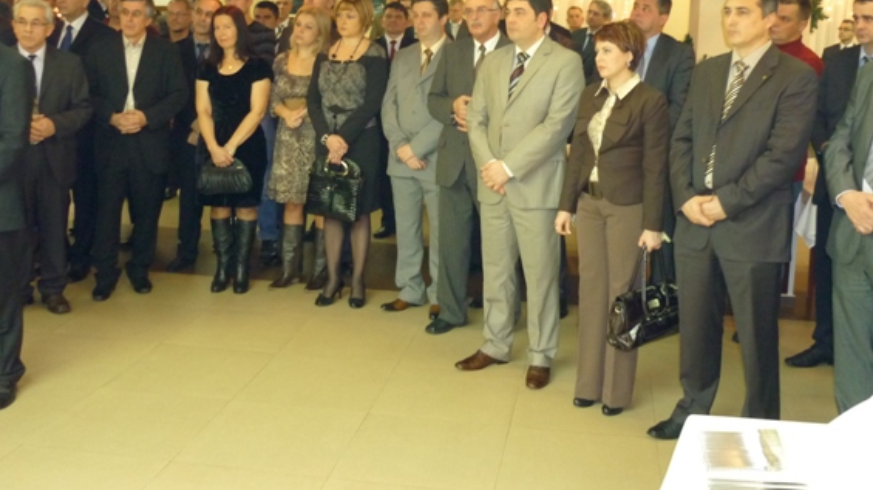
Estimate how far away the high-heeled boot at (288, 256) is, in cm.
579.1
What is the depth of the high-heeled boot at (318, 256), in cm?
579.6
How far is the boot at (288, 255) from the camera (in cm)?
579.1
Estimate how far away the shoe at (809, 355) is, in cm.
484.9
